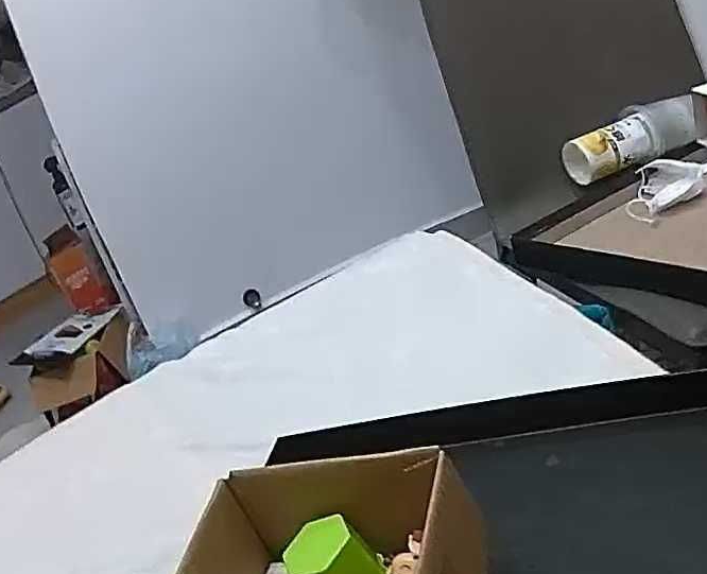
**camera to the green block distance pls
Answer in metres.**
The camera is 0.453 metres from the green block.

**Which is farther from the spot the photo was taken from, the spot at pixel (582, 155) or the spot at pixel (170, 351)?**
The spot at pixel (170, 351).

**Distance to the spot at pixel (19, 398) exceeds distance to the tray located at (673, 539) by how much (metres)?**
Approximately 1.783 metres.

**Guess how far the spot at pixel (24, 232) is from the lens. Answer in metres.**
The camera is 2.882 metres from the spot at pixel (24, 232).

